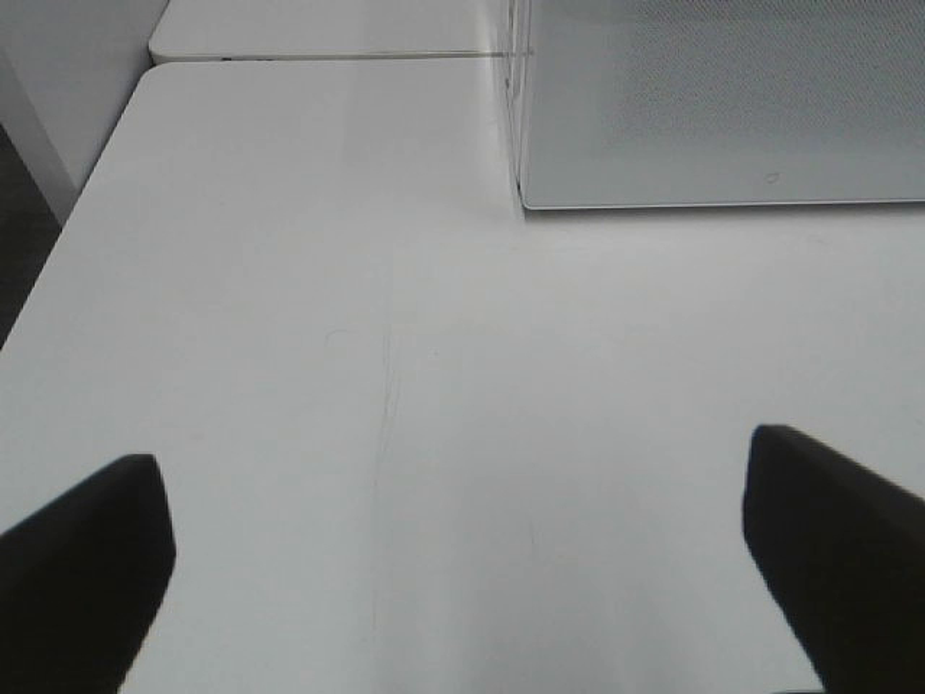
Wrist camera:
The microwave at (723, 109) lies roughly 419 millimetres from the fingertips.
